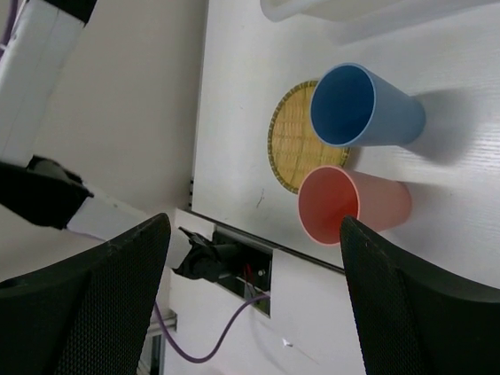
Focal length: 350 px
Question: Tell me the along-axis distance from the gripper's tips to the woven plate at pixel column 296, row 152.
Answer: roughly 31.9 centimeters

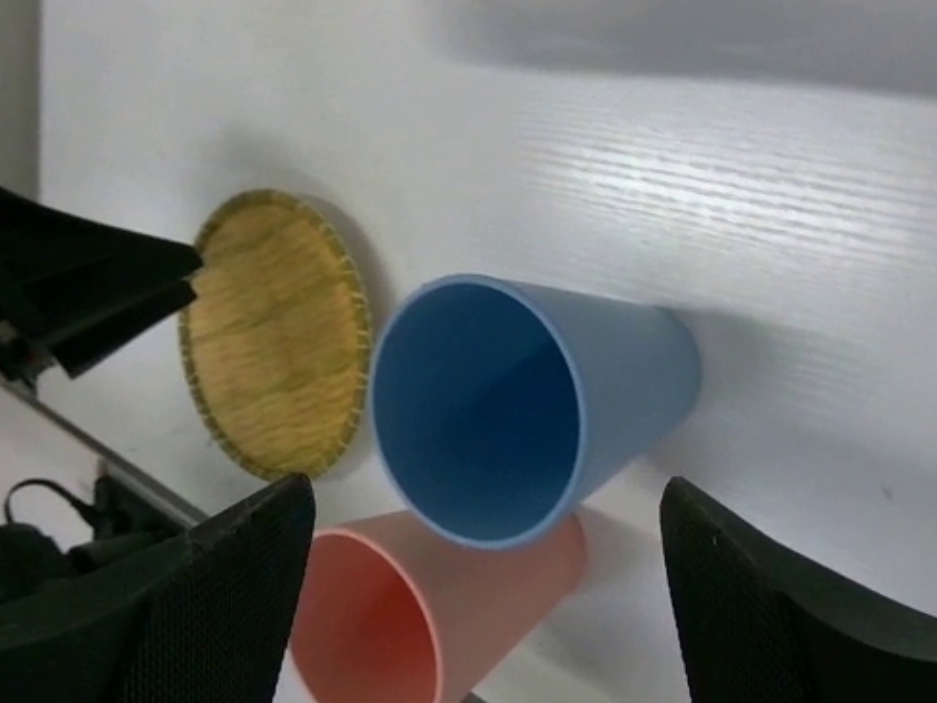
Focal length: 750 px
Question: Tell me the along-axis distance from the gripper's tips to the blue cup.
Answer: roughly 12.3 centimeters

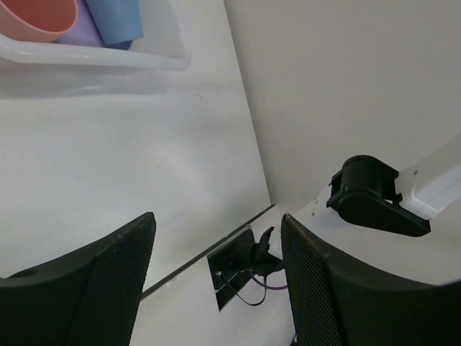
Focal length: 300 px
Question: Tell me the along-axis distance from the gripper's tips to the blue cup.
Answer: roughly 37.8 centimeters

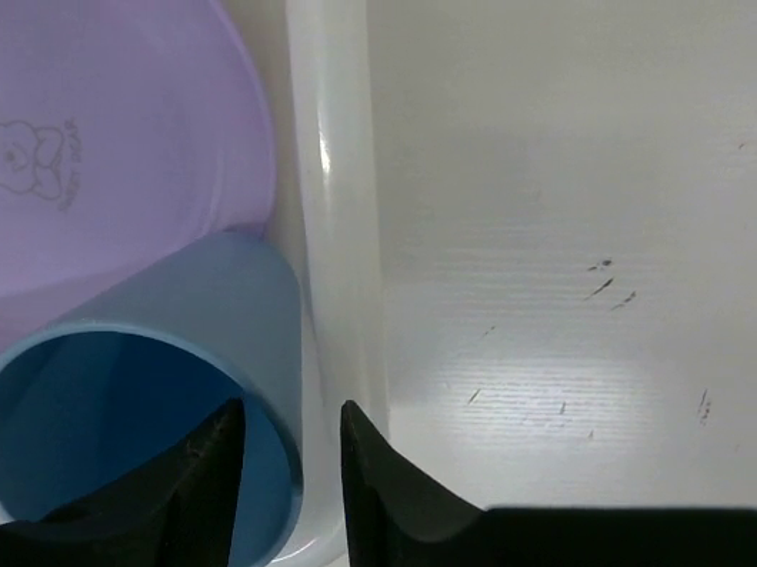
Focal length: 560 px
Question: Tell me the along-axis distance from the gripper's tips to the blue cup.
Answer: roughly 2.2 centimeters

